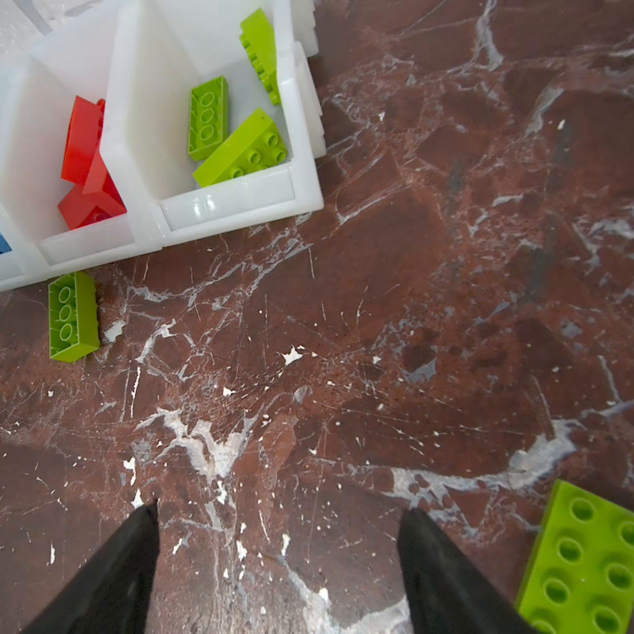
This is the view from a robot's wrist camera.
If you number the objects in this photo along a horizontal line so that the green brick near <252, 150> gets a smaller number than the green lego near <594, 542>, do you start counting from the right or left? left
Which edge should a side-to-side scan start from, left or right, if the green lego near <594, 542> is meant to come after the green brick near <252, 150>? left
Which statement about distance from the camera is false: the green lego near <594, 542> is nearer or the green brick near <252, 150> is nearer? the green brick is nearer
If a scanner read this picture from top to bottom, which of the green brick near <252, 150> or the green lego near <594, 542> would get scanned last? the green lego
